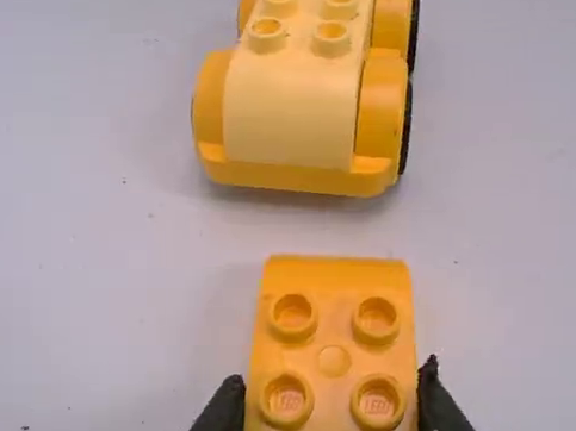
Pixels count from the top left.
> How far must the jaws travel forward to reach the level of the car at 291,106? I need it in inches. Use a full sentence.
In the pointing direction, the distance still to close between the jaws and the car at 291,106 is 1.6 in.
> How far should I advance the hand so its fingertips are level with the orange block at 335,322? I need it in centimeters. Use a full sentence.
The orange block at 335,322 lies ahead of the gripper tips, along the gripper axis, by 0.5 cm.
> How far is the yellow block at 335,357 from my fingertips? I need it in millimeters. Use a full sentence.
From the fingertips, the distance to the yellow block at 335,357 comes to 13 mm.
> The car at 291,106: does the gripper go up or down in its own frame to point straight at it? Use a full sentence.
In the gripper's own frame, pointing straight at the car at 291,106 requires the gripper to move up.
